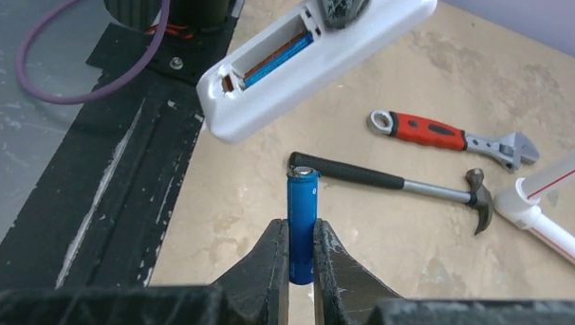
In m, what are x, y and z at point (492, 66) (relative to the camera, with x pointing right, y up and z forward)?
(0.331, 0.154, 0.643)

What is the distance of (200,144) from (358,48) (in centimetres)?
24.9

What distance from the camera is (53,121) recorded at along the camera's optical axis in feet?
1.235

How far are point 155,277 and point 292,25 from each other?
9.01 inches

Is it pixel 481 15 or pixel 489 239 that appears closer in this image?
pixel 489 239

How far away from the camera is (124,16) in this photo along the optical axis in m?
0.468

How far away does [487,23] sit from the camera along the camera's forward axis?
708 mm

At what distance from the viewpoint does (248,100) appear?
210 millimetres

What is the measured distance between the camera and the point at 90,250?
33.0 cm

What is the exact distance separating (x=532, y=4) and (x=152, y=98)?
676mm

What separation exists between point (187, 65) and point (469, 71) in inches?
16.53

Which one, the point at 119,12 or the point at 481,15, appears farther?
the point at 481,15

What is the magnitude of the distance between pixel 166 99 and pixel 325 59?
0.889ft

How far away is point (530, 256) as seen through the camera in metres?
0.461

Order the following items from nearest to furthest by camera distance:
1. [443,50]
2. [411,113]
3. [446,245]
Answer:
1. [446,245]
2. [411,113]
3. [443,50]

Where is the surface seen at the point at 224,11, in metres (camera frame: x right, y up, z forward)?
(-0.072, 0.173, 0.474)

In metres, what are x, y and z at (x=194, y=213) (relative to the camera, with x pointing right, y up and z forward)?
(-0.081, -0.045, 0.371)

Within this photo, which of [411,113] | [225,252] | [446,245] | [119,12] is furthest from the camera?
[411,113]

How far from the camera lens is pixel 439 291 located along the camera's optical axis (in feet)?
1.319

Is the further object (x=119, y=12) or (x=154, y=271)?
(x=119, y=12)

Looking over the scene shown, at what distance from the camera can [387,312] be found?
3.3 centimetres

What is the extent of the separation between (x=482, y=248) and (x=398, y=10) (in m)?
0.350

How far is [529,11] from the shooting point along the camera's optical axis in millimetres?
719
